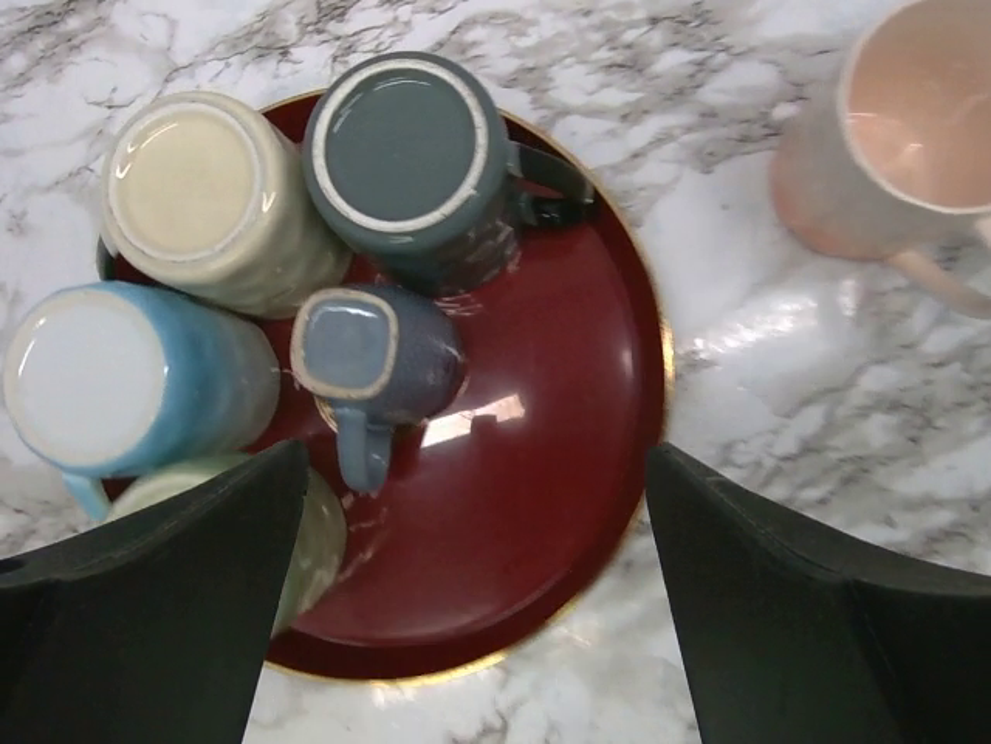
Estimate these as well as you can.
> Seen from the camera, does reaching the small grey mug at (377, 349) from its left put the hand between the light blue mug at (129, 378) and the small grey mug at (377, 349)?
Yes.
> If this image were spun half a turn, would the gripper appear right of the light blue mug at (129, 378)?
No.
